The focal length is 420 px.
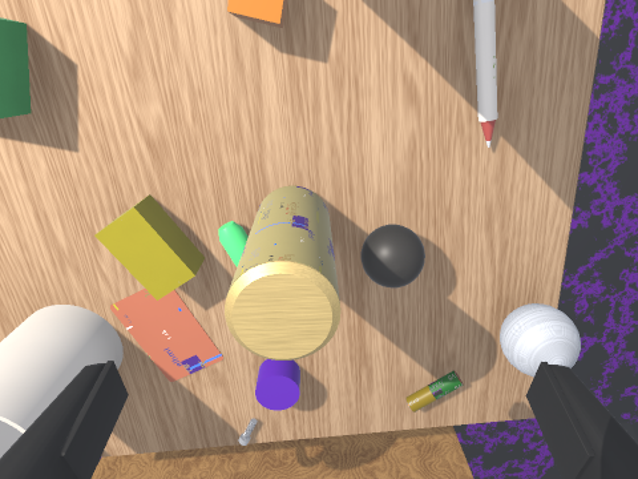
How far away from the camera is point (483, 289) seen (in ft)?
1.114

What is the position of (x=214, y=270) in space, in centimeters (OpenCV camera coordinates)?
(-8.1, 2.4, 32.9)

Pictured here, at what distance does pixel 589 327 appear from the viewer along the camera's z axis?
135.2 centimetres

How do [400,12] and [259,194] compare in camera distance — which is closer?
[400,12]

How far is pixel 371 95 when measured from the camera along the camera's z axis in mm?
281

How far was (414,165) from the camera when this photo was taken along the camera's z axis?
300 millimetres

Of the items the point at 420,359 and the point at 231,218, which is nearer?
the point at 231,218

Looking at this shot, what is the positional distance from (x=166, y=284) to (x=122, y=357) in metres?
0.106

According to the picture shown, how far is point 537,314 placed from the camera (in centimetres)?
31.1

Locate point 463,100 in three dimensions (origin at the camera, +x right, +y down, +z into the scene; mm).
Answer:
(98, -94, 284)

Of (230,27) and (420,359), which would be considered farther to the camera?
(420,359)

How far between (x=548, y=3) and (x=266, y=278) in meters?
0.249

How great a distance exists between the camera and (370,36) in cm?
26.8

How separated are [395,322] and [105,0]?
11.90 inches

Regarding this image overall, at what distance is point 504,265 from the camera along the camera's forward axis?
33.2 centimetres

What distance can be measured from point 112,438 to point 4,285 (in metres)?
0.167

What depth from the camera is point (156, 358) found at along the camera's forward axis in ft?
1.174
